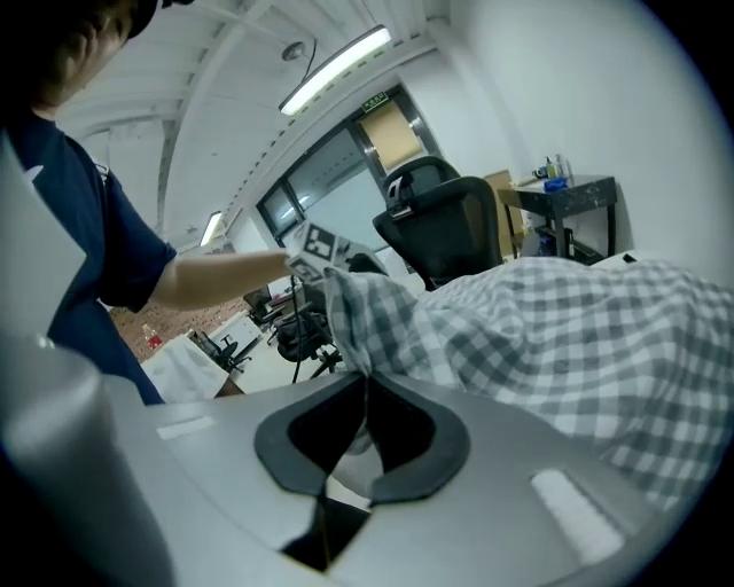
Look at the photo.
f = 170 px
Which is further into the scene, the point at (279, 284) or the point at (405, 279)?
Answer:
point at (279, 284)
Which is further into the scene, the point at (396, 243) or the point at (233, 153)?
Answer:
point at (233, 153)
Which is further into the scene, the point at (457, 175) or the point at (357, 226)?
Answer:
point at (357, 226)
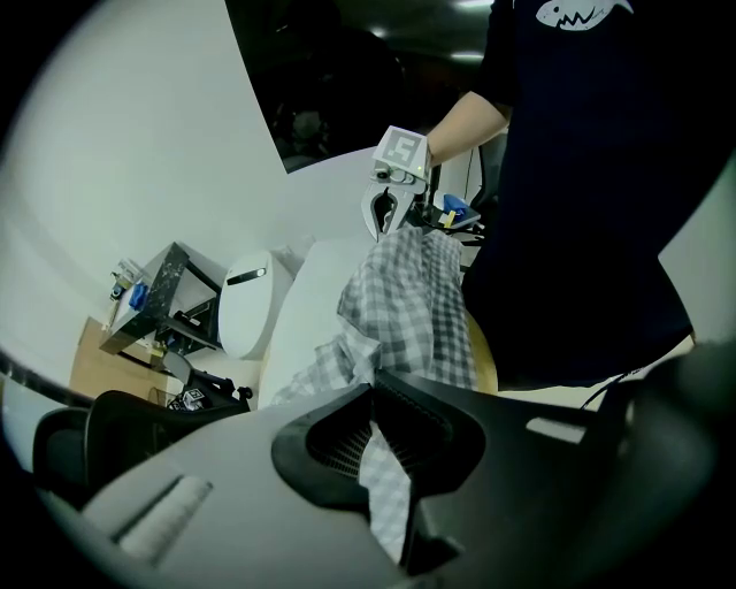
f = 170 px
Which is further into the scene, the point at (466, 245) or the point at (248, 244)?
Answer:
point at (466, 245)
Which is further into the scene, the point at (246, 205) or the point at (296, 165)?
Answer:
point at (246, 205)
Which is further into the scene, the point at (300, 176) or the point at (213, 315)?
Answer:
point at (213, 315)
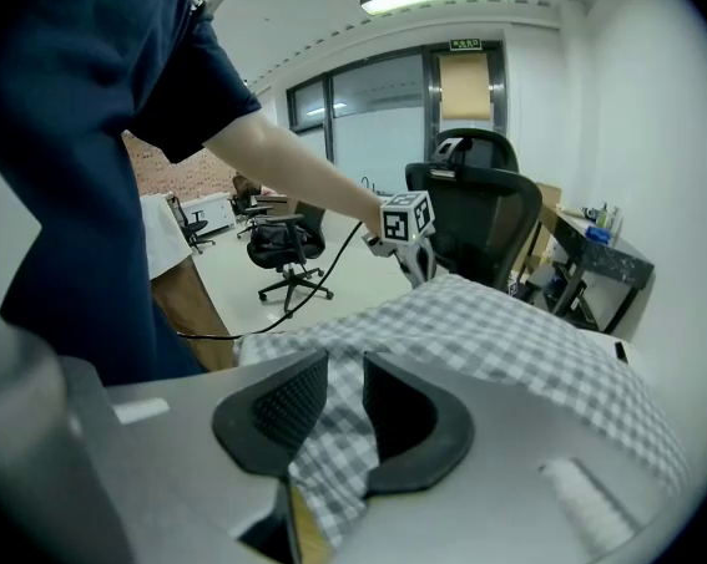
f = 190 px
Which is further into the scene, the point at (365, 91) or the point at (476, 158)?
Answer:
point at (365, 91)
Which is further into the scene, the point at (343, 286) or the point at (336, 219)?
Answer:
point at (336, 219)
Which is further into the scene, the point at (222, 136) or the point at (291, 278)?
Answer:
point at (291, 278)
